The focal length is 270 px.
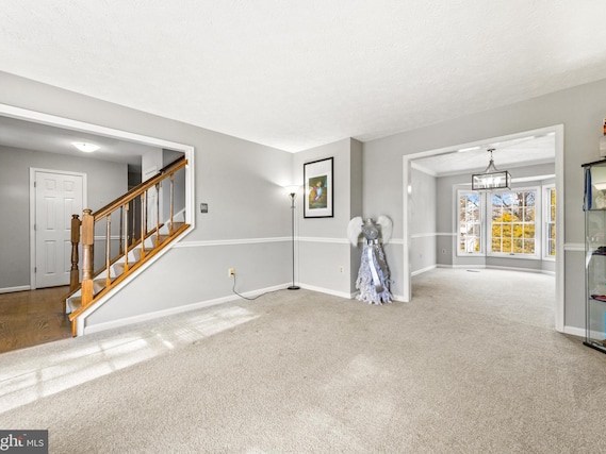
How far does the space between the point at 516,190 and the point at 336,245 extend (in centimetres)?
510

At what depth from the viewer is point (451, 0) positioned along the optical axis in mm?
1553

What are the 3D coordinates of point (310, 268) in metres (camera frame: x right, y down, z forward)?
(0.14, 0.71, 4.60)

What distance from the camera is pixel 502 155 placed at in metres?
4.99

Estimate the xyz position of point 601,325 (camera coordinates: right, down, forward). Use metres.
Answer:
(2.75, 0.91, 2.35)

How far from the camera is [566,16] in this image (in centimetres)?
164

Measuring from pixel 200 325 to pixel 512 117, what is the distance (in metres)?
4.15

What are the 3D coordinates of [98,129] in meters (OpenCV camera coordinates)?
(-2.11, -1.01, 2.89)

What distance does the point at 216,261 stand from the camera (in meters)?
3.82

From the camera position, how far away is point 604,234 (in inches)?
92.2

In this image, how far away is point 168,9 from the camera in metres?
1.68

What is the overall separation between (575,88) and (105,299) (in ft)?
17.1

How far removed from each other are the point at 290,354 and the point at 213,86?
2.55 metres

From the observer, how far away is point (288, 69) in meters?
2.30

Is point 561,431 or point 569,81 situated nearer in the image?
point 561,431

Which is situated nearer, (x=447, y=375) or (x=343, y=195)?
(x=447, y=375)

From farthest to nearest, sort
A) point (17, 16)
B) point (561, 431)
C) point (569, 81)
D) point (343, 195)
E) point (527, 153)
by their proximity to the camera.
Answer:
point (527, 153)
point (343, 195)
point (569, 81)
point (17, 16)
point (561, 431)

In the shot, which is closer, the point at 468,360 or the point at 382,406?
the point at 382,406

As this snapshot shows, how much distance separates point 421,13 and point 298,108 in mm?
1609

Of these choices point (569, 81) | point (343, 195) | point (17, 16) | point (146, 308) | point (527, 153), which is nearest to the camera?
point (17, 16)

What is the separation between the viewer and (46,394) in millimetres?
1835

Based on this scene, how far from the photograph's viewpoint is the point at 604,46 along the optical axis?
6.30 ft

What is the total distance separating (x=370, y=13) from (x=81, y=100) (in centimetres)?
286
